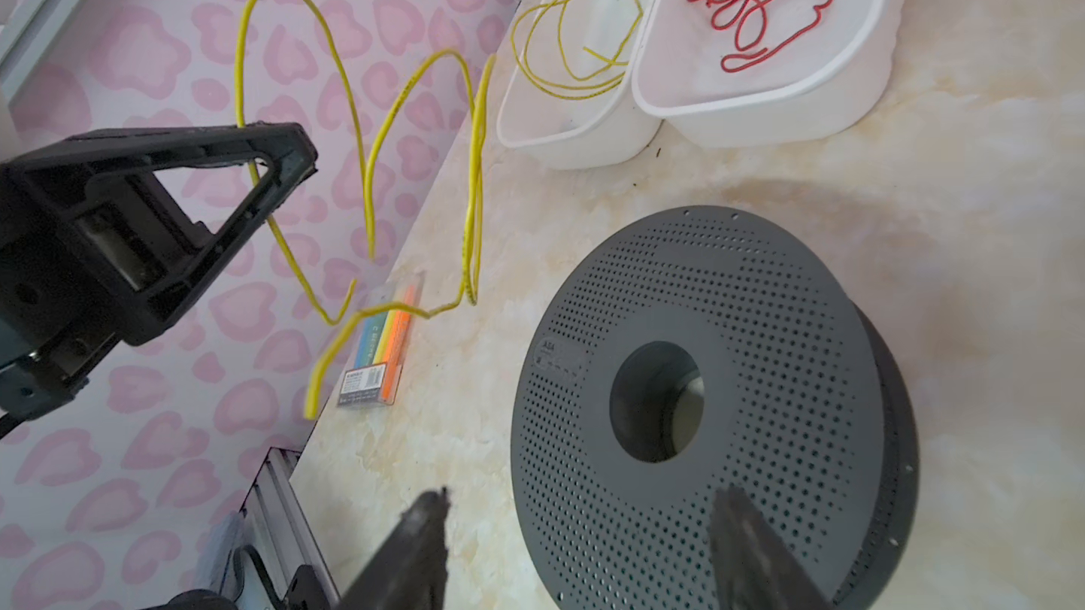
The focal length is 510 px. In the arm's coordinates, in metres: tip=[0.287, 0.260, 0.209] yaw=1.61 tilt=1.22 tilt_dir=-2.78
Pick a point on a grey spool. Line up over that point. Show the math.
Grey spool: at (702, 295)
Going straight down, the gripper lands at: (824, 564)
Gap right in the image ≈ -0.028 m
Gap up in the image ≈ 0.109 m
Image right, in the arm's axes = (cos(yaw), sin(yaw)) = (cos(1.61), sin(1.61)) = (-0.039, 0.999)
Image up, in the arm's axes = (-sin(yaw), cos(yaw)) = (-0.999, -0.039)
Move = gap right × image right + gap up × image up = -0.028 × (-0.039, 0.999) + 0.109 × (-0.999, -0.039) = (-0.108, -0.032) m
New position = tip + move = (0.287, 0.260) + (-0.108, -0.032) = (0.179, 0.228) m
Distance to move = √((-0.108)² + (-0.032)²) = 0.113 m
Lined up before the move (within 0.02 m)? 0.113 ≥ 0.02, so no
